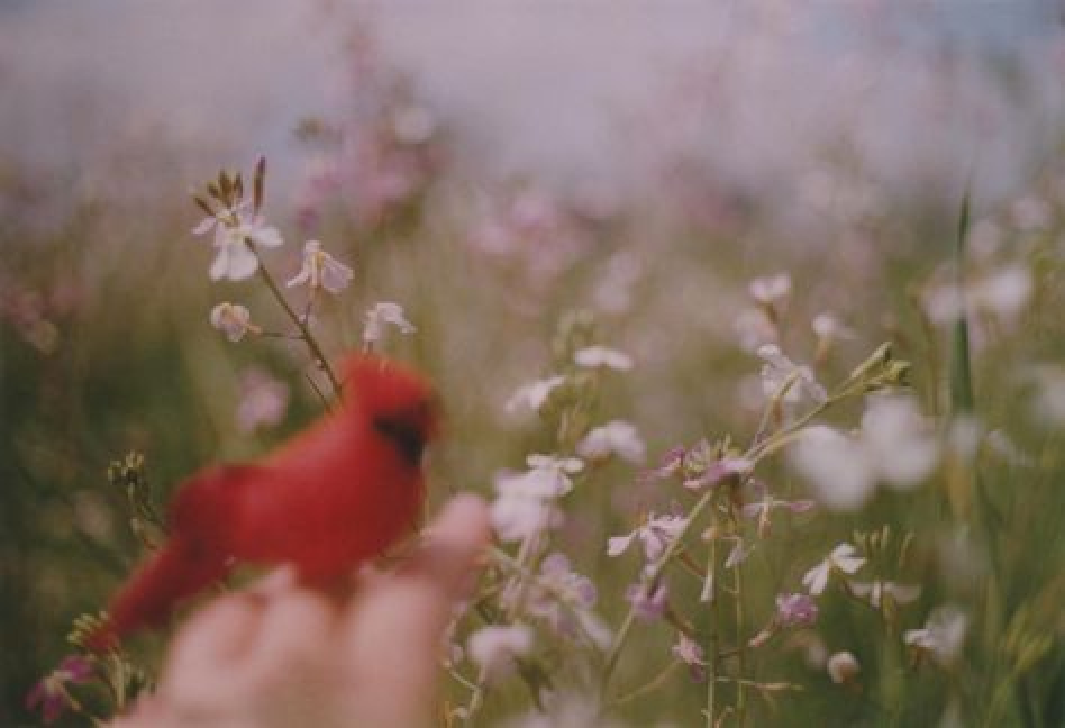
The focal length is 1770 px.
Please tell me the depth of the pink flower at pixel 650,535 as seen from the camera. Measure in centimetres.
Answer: 47.7 cm
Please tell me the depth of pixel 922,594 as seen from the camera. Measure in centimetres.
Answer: 57.0 cm
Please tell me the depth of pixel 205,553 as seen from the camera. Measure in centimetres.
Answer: 48.8 cm
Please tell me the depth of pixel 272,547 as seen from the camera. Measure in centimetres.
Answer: 47.4 cm
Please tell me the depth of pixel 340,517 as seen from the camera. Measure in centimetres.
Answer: 46.6 cm
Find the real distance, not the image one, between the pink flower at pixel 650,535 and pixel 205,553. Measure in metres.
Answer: 0.123 m
